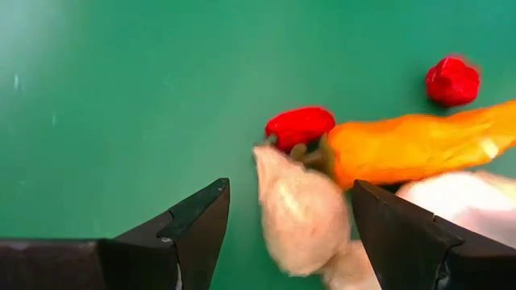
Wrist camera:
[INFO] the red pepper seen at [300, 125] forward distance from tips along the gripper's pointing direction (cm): 3
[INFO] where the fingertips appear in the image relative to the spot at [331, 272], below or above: above
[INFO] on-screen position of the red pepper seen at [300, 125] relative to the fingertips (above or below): above
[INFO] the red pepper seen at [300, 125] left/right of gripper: right
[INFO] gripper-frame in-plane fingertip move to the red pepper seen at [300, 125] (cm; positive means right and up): 1, 2
